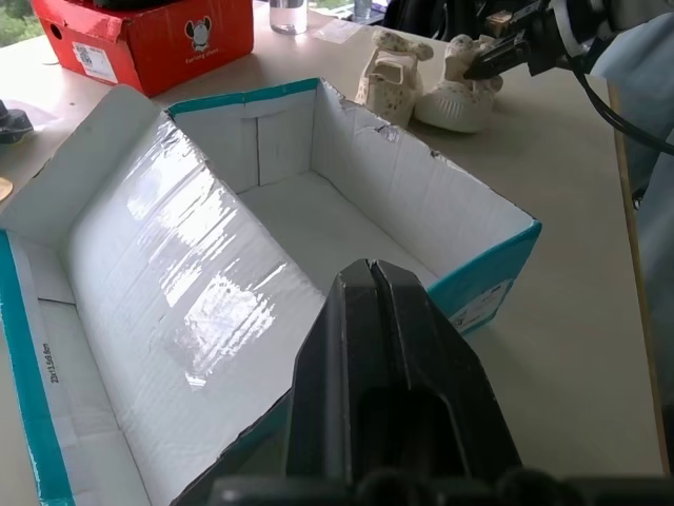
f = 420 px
Is the spot at [107, 330] nearer than 7 inches to the camera or not?

no

Estimate the true distance between the spot at [140, 432] and the spot at [107, 330].

Straight line: 2.5 inches.

Need the farther of the spot at [140, 432] and the spot at [468, 60] from the camera.

I think the spot at [468, 60].

Distance of the spot at [124, 211] from the lens?

Somewhere near 9.9 inches.

I'd like the distance from the camera to the spot at [231, 446].

It's 5.8 inches away.

How far into the scene is the spot at [468, 70], counting from the camera?

It's roughly 17.0 inches from the lens.

